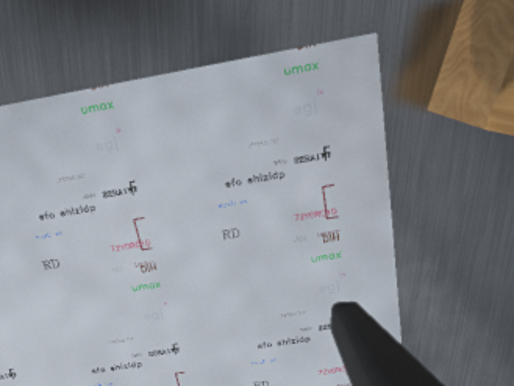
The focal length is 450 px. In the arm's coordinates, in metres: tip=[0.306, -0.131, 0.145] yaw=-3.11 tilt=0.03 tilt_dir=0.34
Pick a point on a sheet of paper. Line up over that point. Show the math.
Sheet of paper: pixel (136, 310)
Spot straight below the gripper: (173, 214)
Offset right in the picture: about -0.016 m
Offset up in the picture: about -0.040 m
Picture right, in the arm's axes = (cos(yaw), sin(yaw)) = (cos(-3.11), sin(-3.11)) = (-1.000, -0.032)
Picture up, in the arm's axes = (-sin(yaw), cos(yaw)) = (0.032, -1.000)
Move = offset right * picture right + offset up * picture up = -0.016 * (-1.000, -0.032) + (-0.040) * (0.032, -1.000) = (0.015, 0.041) m
Goal = tip + move = (0.306, -0.131) + (0.015, 0.041) = (0.321, -0.090) m
Distance to move = sqrt(0.015^2 + 0.041^2) = 0.044 m
Lined up to begin with (within 0.02 m)? 0.044 >= 0.02, so no
